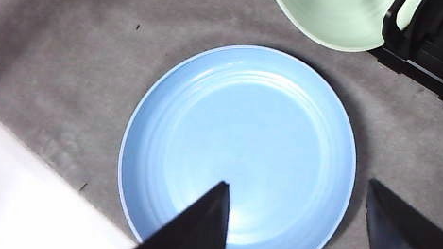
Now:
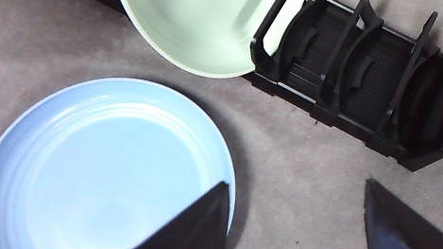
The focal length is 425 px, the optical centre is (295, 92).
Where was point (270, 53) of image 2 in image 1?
[401, 28]
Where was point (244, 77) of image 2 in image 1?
[370, 52]
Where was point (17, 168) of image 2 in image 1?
[159, 122]
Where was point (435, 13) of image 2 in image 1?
out of view
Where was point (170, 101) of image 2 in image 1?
[296, 72]
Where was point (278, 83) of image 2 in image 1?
[407, 61]
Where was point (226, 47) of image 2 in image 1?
[355, 20]
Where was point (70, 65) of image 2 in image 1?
[206, 30]
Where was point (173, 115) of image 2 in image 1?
[298, 85]
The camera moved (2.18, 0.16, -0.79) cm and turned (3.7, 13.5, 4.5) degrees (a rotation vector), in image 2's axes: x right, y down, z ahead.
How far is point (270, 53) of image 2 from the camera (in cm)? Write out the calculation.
Same point in image 1: (401, 28)
Lens distortion: small
Without the rotation = (401, 28) rotated by (-3.7, -13.5, -4.5) degrees = (294, 53)
Disparity in x = 294 − 270 = 24 px
Pixels from centre = 294 − 295 = -1 px
Depth = (focal length × move right − pixels from centre × move ahead) / disparity = (425 × 2.18 − (-1) × (-0.79)) / 24 = (926.5 − 0.79) / 24 = 925.71 / 24 = 38.6 cm
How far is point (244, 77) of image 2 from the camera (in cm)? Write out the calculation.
Same point in image 1: (370, 52)
Lens distortion: small
Without the rotation = (370, 52) rotated by (-3.7, -13.5, -4.5) degrees = (267, 78)
Disparity in x = 267 − 244 = 23 px
Pixels from centre = 267 − 295 = -28 px
Depth = (focal length × move right − pixels from centre × move ahead) / disparity = (425 × 2.18 − (-28) × (-0.79)) / 23 = (926.5 − 22.12) / 23 = 904.38 / 23 = 39.3 cm
